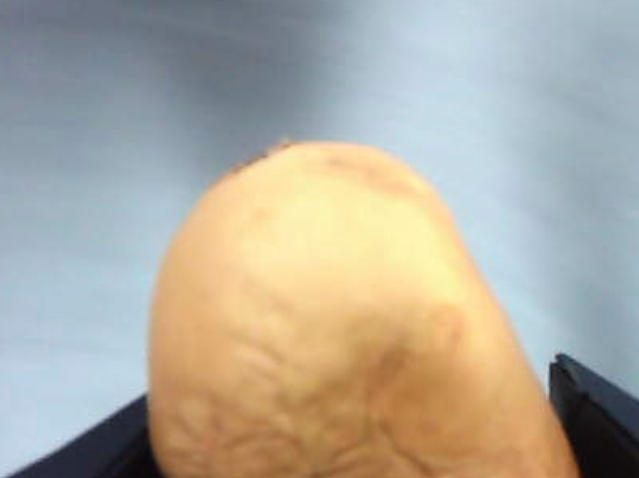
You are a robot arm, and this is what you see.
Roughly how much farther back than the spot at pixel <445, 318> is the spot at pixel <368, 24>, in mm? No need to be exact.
165 mm.
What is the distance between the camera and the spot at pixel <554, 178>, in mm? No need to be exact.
282 mm.
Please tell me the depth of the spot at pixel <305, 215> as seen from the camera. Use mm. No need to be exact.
82 mm.
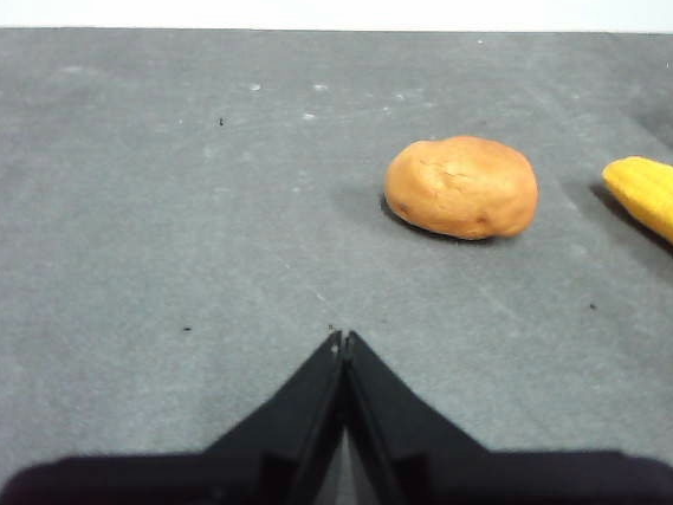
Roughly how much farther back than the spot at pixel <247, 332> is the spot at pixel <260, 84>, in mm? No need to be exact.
269 mm.
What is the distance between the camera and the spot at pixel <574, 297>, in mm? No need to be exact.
300 mm.
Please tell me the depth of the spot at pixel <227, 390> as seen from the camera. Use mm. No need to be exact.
241 mm.
